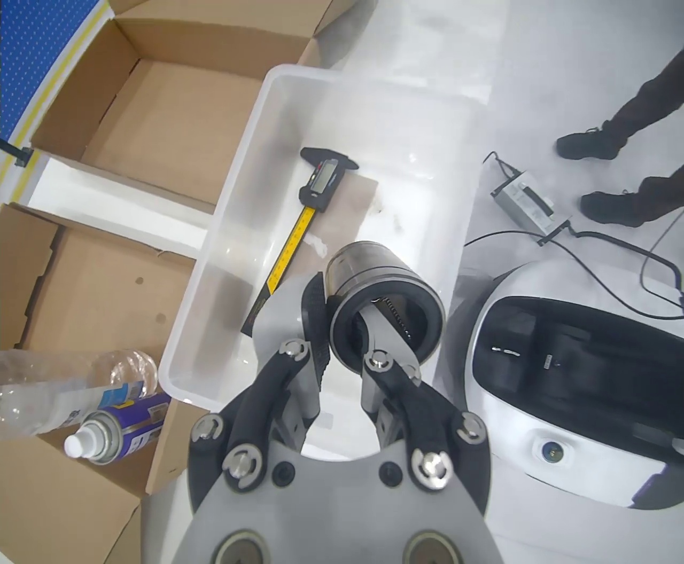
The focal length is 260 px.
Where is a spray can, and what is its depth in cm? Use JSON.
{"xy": [110, 433], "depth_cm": 18.7}
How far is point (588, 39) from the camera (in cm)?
106.0
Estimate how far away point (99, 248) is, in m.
0.319
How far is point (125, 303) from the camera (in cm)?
30.4
